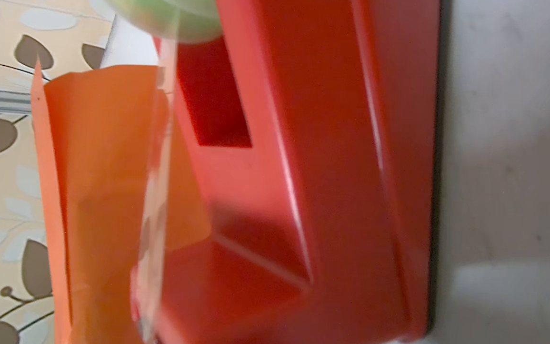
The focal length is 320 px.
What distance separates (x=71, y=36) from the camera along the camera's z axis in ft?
1.889

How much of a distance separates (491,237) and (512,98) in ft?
0.104

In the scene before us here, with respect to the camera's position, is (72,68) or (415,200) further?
(72,68)

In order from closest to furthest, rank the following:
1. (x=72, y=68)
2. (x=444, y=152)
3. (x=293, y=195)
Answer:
(x=293, y=195) → (x=444, y=152) → (x=72, y=68)

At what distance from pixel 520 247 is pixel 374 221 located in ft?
0.114

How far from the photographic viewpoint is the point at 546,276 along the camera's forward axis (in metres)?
0.065

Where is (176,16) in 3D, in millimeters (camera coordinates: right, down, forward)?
(-20, -31, 69)

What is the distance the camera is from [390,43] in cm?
6.5

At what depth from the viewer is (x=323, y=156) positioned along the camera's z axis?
0.063 meters

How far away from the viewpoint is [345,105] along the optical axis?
6.3 cm

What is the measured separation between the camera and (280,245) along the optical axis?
2.78 inches

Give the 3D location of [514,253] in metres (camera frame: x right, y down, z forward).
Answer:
(0.056, 0.018, 0.070)

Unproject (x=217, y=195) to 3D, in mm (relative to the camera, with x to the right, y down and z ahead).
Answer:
(-15, 6, 90)

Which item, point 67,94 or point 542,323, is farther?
point 67,94

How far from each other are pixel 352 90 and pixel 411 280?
47 millimetres

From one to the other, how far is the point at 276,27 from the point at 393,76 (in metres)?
0.028

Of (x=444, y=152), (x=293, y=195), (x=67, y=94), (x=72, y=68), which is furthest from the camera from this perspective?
(x=72, y=68)

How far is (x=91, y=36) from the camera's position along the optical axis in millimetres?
578

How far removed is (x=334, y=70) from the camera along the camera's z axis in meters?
0.061

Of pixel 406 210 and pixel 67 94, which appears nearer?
pixel 406 210

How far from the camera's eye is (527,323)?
6.9cm

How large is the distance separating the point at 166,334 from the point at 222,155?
0.123ft

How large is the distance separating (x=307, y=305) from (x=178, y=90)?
61 mm
